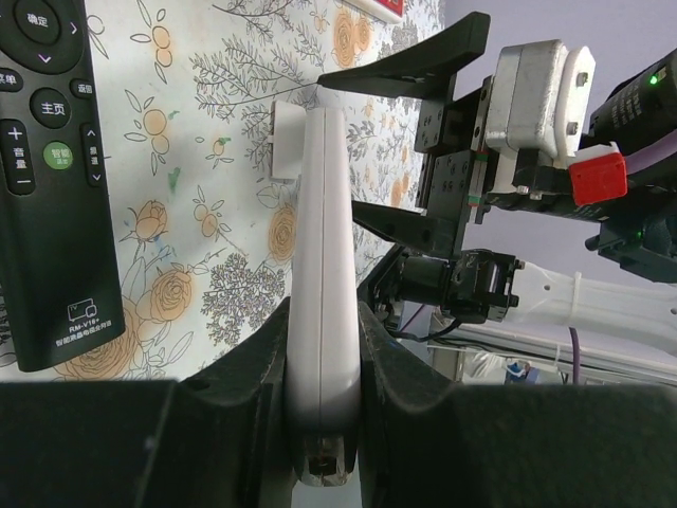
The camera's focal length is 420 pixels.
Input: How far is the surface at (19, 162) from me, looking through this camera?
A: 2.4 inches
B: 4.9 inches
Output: B
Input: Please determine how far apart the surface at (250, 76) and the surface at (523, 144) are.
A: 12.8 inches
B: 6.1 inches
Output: B
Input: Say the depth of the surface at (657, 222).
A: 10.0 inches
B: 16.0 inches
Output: A
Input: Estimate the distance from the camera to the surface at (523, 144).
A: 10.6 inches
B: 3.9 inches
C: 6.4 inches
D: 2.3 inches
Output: C
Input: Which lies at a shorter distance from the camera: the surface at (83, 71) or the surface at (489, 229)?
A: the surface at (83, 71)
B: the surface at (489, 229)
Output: A
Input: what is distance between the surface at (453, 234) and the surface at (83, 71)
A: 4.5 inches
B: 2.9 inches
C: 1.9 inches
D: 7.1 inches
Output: D
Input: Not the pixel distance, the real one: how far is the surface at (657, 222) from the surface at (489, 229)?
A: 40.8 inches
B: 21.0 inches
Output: B
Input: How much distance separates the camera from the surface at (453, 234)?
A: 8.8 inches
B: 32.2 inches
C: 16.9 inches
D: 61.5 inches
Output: A
